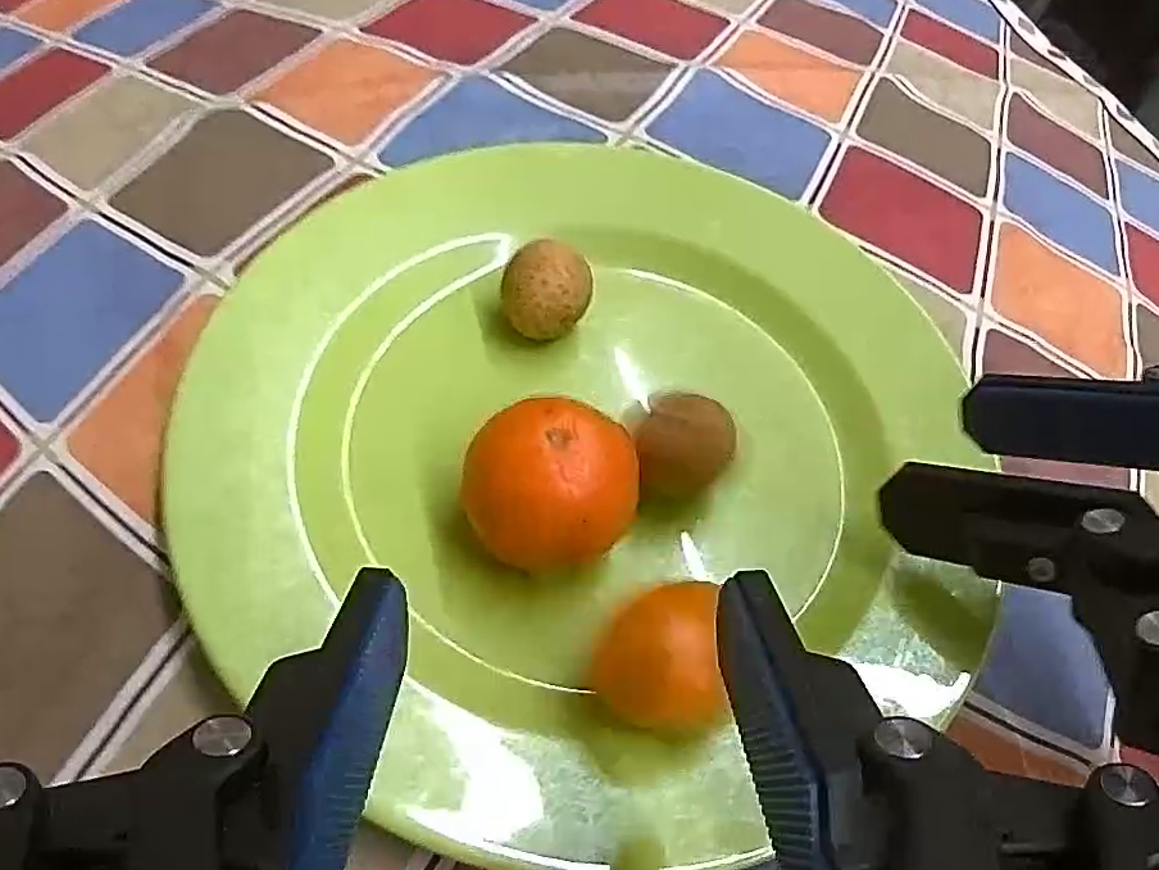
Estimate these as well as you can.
- Is the oval orange fruit at (553, 480) narrow enough for fingers limited to a 2.7 inches opening?
[A] No [B] Yes
- [B] Yes
- quick depth q: does the chequered cloth at (104, 69) need to go farther from the cam or closer to the cam to get to the green plate at (339, 381)?
[A] farther [B] closer
- [B] closer
- Horizontal position check: is the green plate at (339, 381) right or left of the oval orange fruit at (553, 480) in the image?
[A] left [B] right
- [A] left
- From the camera's point of view, does the oval orange fruit at (553, 480) need to move closer or farther to get to the chequered cloth at (104, 69)?
[A] closer [B] farther
- [B] farther
- Is the chequered cloth at (104, 69) to the right of the green plate at (339, 381) or to the left of it, in the image?
[A] right [B] left
- [B] left
- In the image, to move the green plate at (339, 381) to the chequered cloth at (104, 69), is the direction down or up?
[A] down [B] up
- [B] up
